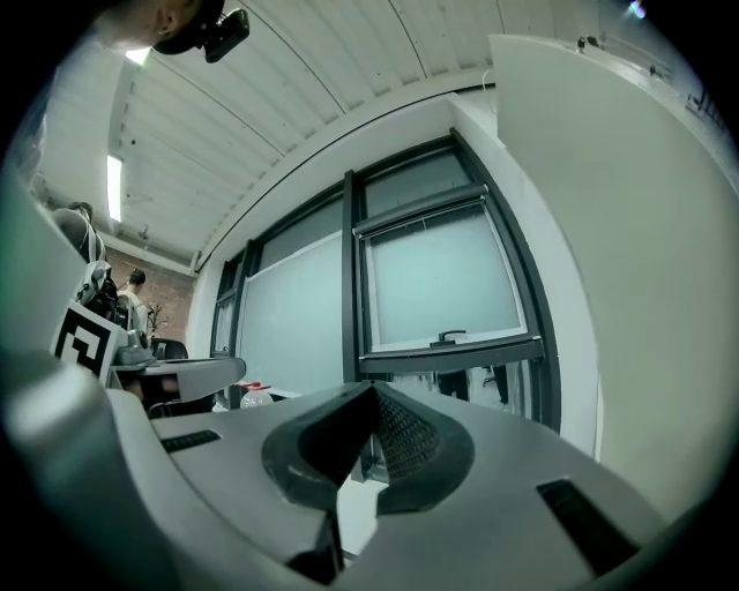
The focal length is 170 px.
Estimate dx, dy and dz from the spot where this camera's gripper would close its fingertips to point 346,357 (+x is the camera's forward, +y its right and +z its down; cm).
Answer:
(75.5, -12.3, 25.9)

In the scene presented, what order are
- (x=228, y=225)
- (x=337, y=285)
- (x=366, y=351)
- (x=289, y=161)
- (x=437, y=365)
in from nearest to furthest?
1. (x=437, y=365)
2. (x=366, y=351)
3. (x=337, y=285)
4. (x=289, y=161)
5. (x=228, y=225)

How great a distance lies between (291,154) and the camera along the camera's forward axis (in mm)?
1320

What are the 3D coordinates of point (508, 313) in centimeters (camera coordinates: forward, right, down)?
(66.9, 61.2, 7.7)

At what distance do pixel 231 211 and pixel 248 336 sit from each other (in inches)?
65.25

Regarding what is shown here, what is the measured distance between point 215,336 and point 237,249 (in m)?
1.306

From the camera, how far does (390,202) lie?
125.3 cm

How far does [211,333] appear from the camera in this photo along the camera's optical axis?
6.447ft

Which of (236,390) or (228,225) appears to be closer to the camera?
(236,390)

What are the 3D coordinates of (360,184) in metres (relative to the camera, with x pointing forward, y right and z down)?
(1.387, -0.102, -0.992)

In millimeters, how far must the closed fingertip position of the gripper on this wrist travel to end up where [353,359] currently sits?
787

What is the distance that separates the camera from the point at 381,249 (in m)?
1.076

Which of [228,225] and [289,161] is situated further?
[228,225]

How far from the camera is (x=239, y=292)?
175.7 cm

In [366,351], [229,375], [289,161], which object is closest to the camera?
[229,375]

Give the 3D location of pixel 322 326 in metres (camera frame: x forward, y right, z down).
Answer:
(1.118, -0.327, 0.196)

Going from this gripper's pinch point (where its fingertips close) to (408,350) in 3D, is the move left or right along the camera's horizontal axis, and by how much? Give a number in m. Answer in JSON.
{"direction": "right", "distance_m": 0.175}

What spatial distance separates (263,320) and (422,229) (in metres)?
1.539

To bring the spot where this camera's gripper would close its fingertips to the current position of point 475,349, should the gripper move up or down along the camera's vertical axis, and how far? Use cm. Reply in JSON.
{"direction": "down", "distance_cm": 17.0}

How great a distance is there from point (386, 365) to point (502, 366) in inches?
21.60

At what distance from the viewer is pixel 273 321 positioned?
55.26 inches

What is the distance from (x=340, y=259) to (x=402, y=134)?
3.566 ft

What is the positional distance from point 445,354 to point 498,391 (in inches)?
13.17

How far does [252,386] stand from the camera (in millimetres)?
1026

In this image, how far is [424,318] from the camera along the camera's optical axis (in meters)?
0.850

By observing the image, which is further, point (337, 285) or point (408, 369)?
point (337, 285)

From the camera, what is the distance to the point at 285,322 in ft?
4.308
